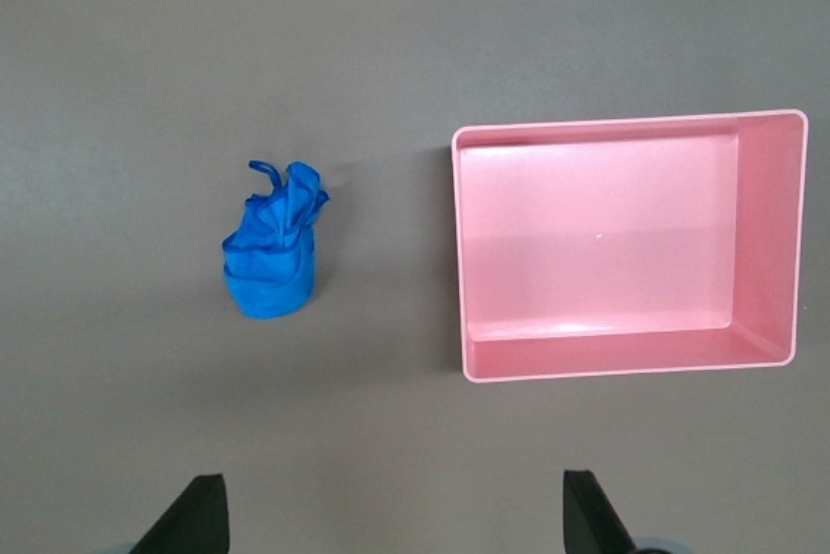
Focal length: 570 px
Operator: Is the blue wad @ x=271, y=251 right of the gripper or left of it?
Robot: Left
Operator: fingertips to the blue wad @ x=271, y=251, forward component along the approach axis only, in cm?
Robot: 41.3 centimetres
